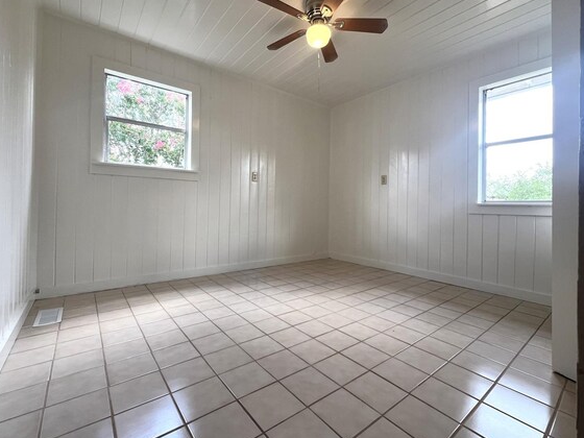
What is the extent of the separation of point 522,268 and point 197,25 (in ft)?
14.0

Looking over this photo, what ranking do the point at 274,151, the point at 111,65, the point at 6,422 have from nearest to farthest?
the point at 6,422, the point at 111,65, the point at 274,151

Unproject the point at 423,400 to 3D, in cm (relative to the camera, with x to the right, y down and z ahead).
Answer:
(65, 89, 131)

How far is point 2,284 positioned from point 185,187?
196 centimetres

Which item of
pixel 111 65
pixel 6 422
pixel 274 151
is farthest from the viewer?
pixel 274 151

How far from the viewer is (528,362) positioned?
165 cm

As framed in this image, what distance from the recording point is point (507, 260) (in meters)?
2.87

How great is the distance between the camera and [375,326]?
83.0 inches

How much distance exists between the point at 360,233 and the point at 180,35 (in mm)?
3641

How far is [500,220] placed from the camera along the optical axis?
2.91 m

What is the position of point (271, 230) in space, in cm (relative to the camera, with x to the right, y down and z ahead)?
(-33, 18, 423)

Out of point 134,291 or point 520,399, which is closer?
point 520,399

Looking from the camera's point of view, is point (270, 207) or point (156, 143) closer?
point (156, 143)

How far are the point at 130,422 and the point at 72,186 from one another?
8.16 feet

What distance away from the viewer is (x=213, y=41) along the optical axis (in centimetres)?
289

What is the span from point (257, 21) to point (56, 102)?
84.8 inches

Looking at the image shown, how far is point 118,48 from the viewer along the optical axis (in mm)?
2851

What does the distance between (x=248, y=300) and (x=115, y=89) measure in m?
2.78

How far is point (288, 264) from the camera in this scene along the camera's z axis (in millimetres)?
4384

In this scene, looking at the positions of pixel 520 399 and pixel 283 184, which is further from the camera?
pixel 283 184

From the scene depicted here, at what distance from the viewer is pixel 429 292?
2.99m

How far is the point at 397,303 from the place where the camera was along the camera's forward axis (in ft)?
8.55

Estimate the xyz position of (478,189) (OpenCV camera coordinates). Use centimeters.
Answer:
(222, -36, 307)
